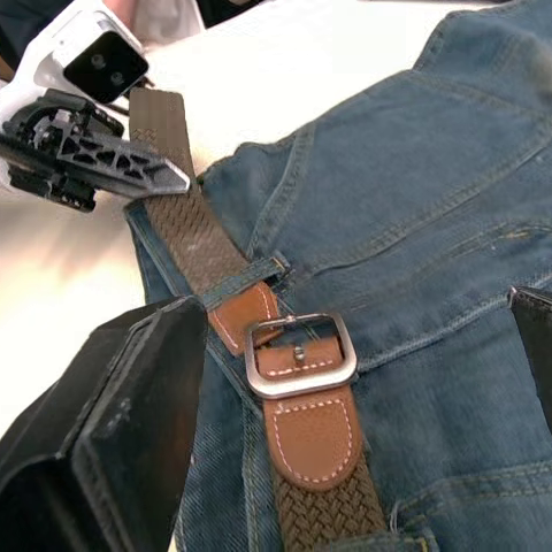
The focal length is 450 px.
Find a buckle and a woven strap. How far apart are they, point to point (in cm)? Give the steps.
Buckle: at (315, 382), depth ≈ 15.9 cm
Woven strap: at (313, 518), depth ≈ 13.6 cm
Gap across the image ≈ 3.6 cm
Depth gap = 15.9 - 13.6 = 2.3 cm
Distance = √(gap across the image² + depth gap²) = √(3.6² + 2.3²) = 4.3 cm
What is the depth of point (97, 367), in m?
0.064
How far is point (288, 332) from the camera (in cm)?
19.0
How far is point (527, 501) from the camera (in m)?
0.149
